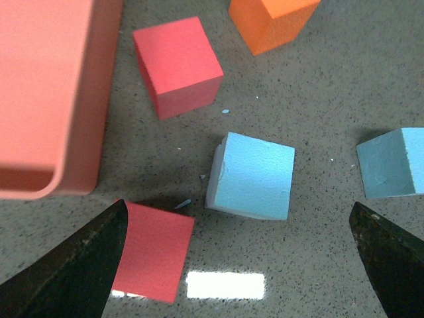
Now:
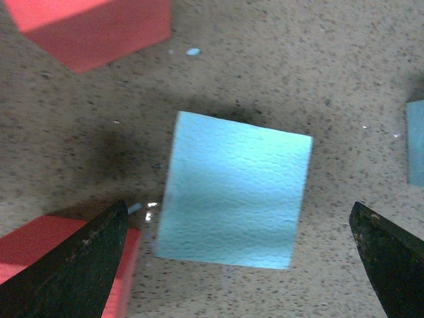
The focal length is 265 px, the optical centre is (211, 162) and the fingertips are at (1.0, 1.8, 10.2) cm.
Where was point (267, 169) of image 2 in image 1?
[272, 163]
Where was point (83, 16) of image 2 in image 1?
[183, 89]
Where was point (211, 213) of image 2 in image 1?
[243, 183]
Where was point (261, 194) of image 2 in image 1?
[270, 176]
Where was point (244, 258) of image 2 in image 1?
[261, 211]
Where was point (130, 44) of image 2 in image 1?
[193, 105]
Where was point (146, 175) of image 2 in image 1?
[195, 182]
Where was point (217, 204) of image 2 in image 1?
[247, 179]
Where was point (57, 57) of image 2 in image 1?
[155, 110]
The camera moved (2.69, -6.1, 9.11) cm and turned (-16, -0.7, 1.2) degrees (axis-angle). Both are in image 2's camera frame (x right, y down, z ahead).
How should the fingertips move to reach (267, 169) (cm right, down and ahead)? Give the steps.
Match in image 1: (272, 163)
Lens distortion: small
Corrected for the turn = (272, 163) rotated by (16, 0.7, -1.2) degrees = (277, 86)
Disparity in y = 86 - 169 = -83 px
Pixels from centre = 86 - 162 = -76 px
Depth = (focal length * move down - pixels from centre * move ahead) / disparity = (265 * (-6.1) - (-76) * 9.11) / (-83) = (-1616.5 - (-692.36)) / (-83) = -924.14 / (-83) = 11.1 cm
Right of the camera = (x - centre x) * depth / focal length = (267 - 211) * 11.1 / 265 = 2.3 cm
Down from the camera = (y - centre y) * depth / focal length = (169 - 162) * 11.1 / 265 = 0.3 cm
From the fingertips = (right, down, depth) - fingertips = (2.3, 0.3, 11.1) - (1.0, 1.8, 10.2) = (1.3, -1.5, 0.9) cm
Is that point where the fingertips would close? no
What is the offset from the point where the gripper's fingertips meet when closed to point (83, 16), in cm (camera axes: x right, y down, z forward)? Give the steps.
Match in image 1: (183, 89)
Lens distortion: small
Corrected for the turn = (183, 89) rotated by (16, 0.7, -1.2) degrees = (180, 1)
Disparity in x = 180 - 83 = 97 px
Pixels from centre = 180 - 211 = -31 px
Depth = (focal length * move right - pixels from centre * move ahead) / disparity = (265 * 2.69 - (-31) * 9.11) / 97 = (712.85 - (-282.41)) / 97 = 995.26 / 97 = 10.3 cm
Right of the camera = (x - centre x) * depth / focal length = (83 - 211) * 10.3 / 265 = -5.0 cm
Down from the camera = (y - centre y) * depth / focal length = (16 - 162) * 10.3 / 265 = -5.7 cm
From the fingertips = (right, down, depth) - fingertips = (-5.0, -5.7, 10.3) - (1.0, 1.8, 10.2) = (-6.0, -7.5, 0.1) cm
Is that point where the fingertips would close? no
